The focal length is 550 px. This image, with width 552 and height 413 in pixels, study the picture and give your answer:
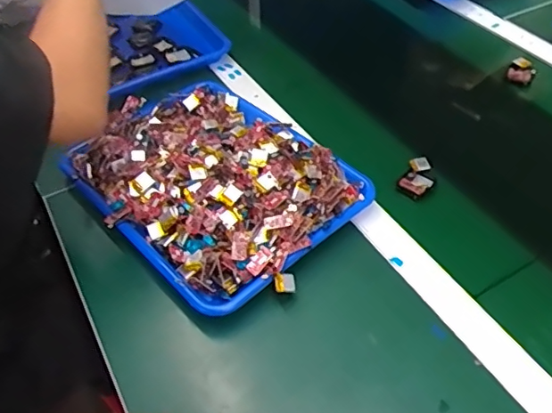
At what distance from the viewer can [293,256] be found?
54.9 cm

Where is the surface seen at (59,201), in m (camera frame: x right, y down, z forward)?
(-0.269, -0.006, 0.678)

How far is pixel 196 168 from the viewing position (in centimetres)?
60.5

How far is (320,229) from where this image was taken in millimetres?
568

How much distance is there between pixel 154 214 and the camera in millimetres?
597

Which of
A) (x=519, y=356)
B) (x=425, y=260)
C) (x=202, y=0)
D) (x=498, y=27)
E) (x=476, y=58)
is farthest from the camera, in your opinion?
(x=202, y=0)

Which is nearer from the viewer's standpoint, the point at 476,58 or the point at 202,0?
the point at 476,58

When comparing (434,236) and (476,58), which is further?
(476,58)

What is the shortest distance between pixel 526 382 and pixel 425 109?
0.845 metres

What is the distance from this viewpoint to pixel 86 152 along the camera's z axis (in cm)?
68.7

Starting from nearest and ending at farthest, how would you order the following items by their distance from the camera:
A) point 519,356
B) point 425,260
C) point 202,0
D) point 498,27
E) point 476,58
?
point 519,356
point 425,260
point 498,27
point 476,58
point 202,0

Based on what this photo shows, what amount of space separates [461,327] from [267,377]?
190 mm

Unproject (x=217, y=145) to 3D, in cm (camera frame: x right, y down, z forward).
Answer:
(-7.0, -7.3, 65.2)

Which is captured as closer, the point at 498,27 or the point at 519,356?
the point at 519,356

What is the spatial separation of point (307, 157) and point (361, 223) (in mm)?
98

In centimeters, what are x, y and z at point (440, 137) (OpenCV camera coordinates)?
(38.1, -16.0, 126.1)

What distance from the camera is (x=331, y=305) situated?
542 millimetres

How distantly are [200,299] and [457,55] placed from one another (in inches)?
34.55

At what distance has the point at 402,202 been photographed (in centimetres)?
62.0

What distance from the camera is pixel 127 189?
60.9cm

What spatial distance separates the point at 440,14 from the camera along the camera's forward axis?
109.2cm

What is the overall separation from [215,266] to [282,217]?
84 millimetres

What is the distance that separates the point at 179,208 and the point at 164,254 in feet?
0.168
